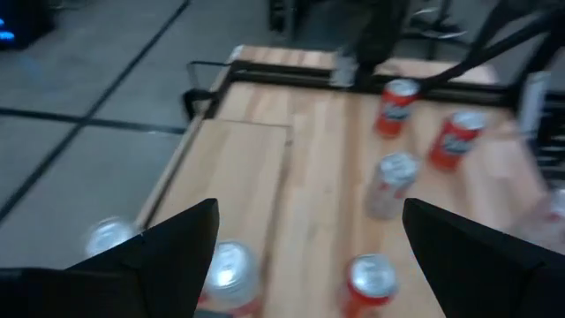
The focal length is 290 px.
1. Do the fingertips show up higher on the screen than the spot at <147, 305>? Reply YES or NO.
YES.
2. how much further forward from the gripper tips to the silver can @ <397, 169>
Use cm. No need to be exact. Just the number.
32
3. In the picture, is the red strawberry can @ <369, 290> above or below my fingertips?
Below.
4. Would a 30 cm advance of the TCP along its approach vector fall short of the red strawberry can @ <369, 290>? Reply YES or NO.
NO.
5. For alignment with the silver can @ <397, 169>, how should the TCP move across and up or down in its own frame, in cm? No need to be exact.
right by 17 / down by 11
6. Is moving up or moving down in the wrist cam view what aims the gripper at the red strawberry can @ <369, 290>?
down
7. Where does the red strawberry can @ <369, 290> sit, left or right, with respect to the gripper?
right
